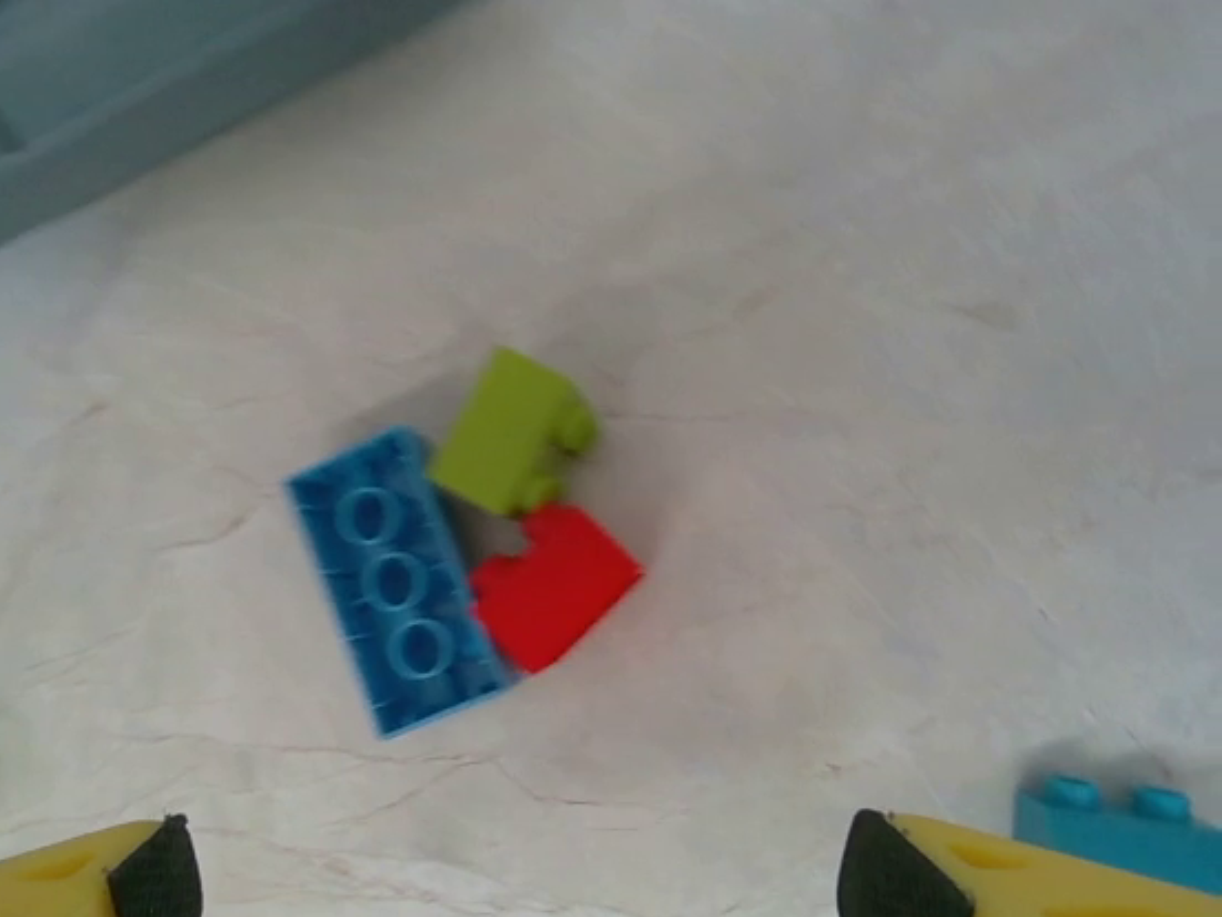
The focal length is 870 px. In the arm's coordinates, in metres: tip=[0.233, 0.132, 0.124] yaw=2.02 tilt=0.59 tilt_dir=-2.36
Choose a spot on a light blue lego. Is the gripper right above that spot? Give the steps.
Light blue lego: at (368, 508)
Spot straight below the gripper: (619, 732)
Error right in the picture ≈ -0.054 m
Error up in the picture ≈ 0.052 m
Picture right, in the arm's axes = (cos(yaw), sin(yaw)) = (cos(2.02), sin(2.02)) = (-0.434, 0.901)
Picture up, in the arm's axes = (-sin(yaw), cos(yaw)) = (-0.901, -0.434)
Move = error right × picture right + error up × picture up = -0.054 × (-0.434, 0.901) + 0.052 × (-0.901, -0.434) = (-0.023, -0.071) m
Goal = tip + move = (0.233, 0.132) + (-0.023, -0.071) = (0.210, 0.061) m
Length of the move = √((-0.023)² + (-0.071)²) = 0.075 m
Lined up (within 0.02 m)? 0.075 ≥ 0.02, so no
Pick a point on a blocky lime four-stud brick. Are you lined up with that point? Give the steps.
Blocky lime four-stud brick: at (525, 419)
Spot straight below the gripper: (619, 732)
Error right in the picture ≈ -0.014 m
Error up in the picture ≈ 0.067 m
Picture right, in the arm's axes = (cos(yaw), sin(yaw)) = (cos(2.02), sin(2.02)) = (-0.434, 0.901)
Picture up, in the arm's axes = (-sin(yaw), cos(yaw)) = (-0.901, -0.434)
Move = error right × picture right + error up × picture up = -0.014 × (-0.434, 0.901) + 0.067 × (-0.901, -0.434) = (-0.054, -0.042) m
Goal = tip + move = (0.233, 0.132) + (-0.054, -0.042) = (0.179, 0.090) m
Length of the move = √((-0.054)² + (-0.042)²) = 0.068 m
Lined up (within 0.02 m)? 0.068 ≥ 0.02, so no
